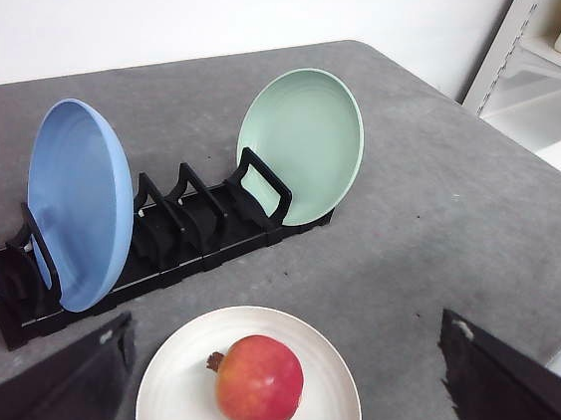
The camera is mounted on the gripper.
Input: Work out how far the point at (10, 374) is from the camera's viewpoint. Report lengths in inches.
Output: The point at (10, 374) sits about 16.4 in away.
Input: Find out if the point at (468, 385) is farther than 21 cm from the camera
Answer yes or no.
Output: no
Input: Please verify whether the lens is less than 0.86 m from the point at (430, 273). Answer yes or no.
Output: yes
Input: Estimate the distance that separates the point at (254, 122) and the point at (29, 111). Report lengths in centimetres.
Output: 35.0 cm
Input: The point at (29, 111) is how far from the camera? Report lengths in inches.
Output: Estimated at 27.3 in.
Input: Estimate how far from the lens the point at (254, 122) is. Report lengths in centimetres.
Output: That's 62.7 cm.
